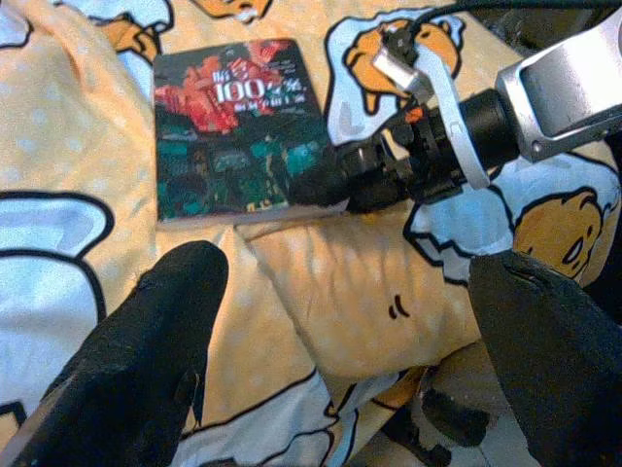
Between the spot at pixel [274, 77] and the spot at pixel [505, 390], the nearer to the camera turns out to be the spot at pixel [505, 390].
The distance between the lens and the spot at pixel [293, 408] is 0.324 m.
The segment joining the spot at pixel [505, 390] and the spot at pixel [416, 336] has a length of 0.283 m.
The spot at pixel [416, 336] has a depth from the camera of 0.356 m.
Checking the spot at pixel [465, 187] against the spot at pixel [334, 46], the farther from the camera turns out to be the spot at pixel [334, 46].
